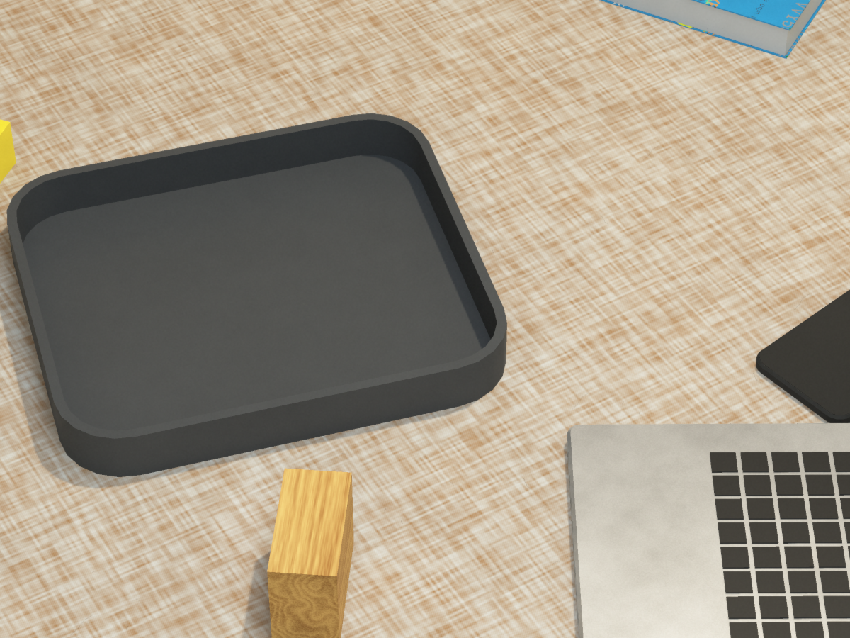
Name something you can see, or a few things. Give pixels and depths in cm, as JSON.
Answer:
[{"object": "block", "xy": [311, 554], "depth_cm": 146.2}]

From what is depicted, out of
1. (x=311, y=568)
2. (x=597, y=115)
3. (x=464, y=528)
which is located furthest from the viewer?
(x=597, y=115)

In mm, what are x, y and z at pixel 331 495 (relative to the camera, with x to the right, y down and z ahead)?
(-54, 103, 1493)

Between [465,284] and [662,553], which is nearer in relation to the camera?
[662,553]

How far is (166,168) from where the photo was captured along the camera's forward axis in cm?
175.6

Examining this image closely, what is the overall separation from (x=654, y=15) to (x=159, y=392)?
0.517m

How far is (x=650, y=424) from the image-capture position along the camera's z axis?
1.603 metres

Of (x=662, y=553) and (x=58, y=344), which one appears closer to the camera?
(x=662, y=553)

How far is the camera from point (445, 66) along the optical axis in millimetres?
1872

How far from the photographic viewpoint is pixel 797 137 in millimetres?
1816

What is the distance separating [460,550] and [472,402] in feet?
0.404

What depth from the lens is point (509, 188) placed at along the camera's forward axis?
1.778 meters

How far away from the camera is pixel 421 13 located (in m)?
1.916

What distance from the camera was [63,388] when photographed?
5.373 ft

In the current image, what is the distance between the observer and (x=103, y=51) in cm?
188.5

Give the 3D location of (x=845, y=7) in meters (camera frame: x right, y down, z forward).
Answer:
(0.315, -0.233, 1.921)

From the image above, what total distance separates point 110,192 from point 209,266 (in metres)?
0.095

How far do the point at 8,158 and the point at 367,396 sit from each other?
35.2 centimetres
